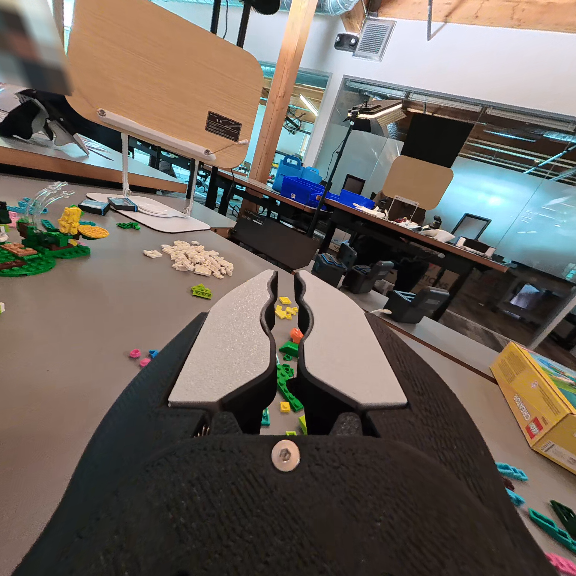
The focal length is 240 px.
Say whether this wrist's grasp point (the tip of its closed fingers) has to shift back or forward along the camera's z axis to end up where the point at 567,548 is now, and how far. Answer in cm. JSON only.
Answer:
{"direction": "forward", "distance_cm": 3.9}

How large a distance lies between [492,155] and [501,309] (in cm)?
204.0

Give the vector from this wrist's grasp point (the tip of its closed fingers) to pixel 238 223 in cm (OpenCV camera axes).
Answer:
(-14.1, -17.6, 55.1)

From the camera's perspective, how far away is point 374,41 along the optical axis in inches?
122.66

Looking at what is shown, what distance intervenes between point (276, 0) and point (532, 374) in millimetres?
2472

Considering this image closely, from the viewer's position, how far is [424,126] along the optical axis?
125.9 cm

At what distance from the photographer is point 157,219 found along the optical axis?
1.729ft

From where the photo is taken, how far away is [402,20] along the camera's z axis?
2.97 metres

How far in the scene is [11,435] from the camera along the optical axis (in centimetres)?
13.4

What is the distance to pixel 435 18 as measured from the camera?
110.33 inches

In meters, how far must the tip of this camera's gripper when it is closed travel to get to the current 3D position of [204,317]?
0.06

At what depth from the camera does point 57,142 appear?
0.62 meters

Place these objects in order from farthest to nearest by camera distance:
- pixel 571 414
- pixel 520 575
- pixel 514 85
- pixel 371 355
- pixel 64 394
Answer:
pixel 514 85, pixel 571 414, pixel 64 394, pixel 371 355, pixel 520 575

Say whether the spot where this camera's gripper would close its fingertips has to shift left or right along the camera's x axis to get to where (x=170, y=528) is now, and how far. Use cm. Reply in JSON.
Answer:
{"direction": "left", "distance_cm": 1.9}

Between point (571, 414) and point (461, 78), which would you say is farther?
point (461, 78)

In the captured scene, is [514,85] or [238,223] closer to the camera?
[238,223]

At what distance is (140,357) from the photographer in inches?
8.15

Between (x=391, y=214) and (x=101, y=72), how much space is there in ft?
5.82

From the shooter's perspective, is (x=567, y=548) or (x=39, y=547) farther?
(x=567, y=548)

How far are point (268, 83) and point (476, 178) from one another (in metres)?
4.09

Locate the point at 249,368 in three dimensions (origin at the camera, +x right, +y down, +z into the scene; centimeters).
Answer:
(-1.2, 2.4, 7.3)

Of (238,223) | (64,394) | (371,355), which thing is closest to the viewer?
(371,355)

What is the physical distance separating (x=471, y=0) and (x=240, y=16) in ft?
9.68

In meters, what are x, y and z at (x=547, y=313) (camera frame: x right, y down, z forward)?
(3.305, 0.319, 3.073)

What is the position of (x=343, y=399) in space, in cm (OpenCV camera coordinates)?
(1.5, 3.0, 6.5)

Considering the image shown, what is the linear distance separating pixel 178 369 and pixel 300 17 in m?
3.46

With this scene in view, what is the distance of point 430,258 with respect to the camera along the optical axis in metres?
1.49
